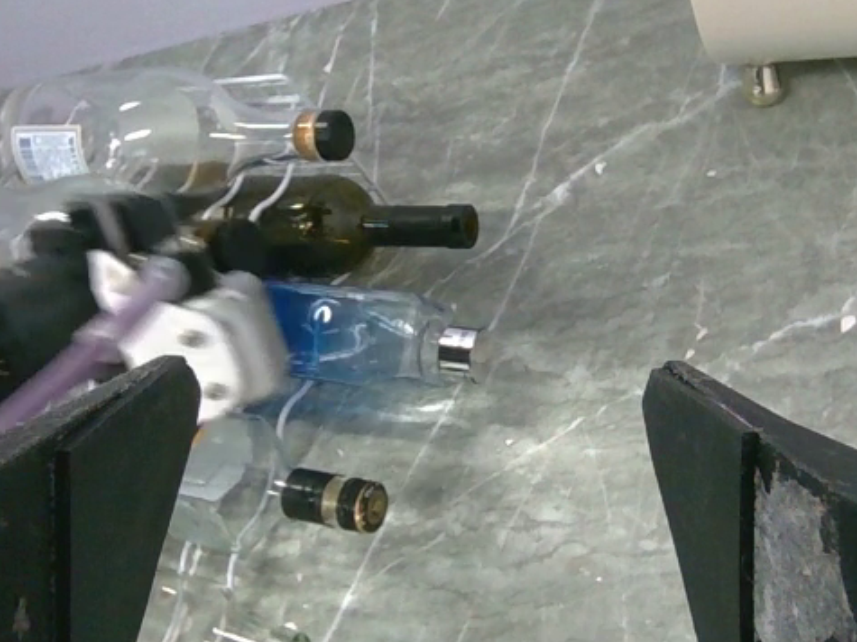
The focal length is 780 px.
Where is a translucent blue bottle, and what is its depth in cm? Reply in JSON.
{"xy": [368, 338], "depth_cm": 46.6}
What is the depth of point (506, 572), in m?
0.433
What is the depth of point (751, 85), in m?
0.516
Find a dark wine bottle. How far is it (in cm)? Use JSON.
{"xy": [325, 226], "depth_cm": 53.7}
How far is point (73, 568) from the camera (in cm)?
10.2
